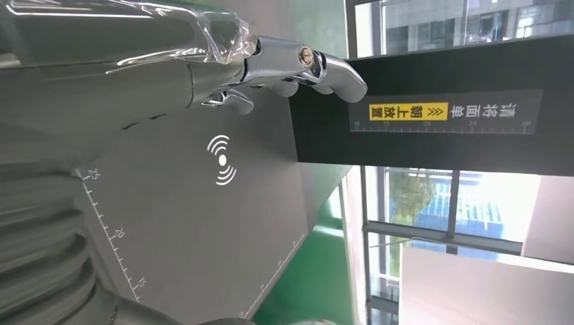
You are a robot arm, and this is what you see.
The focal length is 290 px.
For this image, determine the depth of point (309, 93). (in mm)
437
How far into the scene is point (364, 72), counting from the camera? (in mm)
388
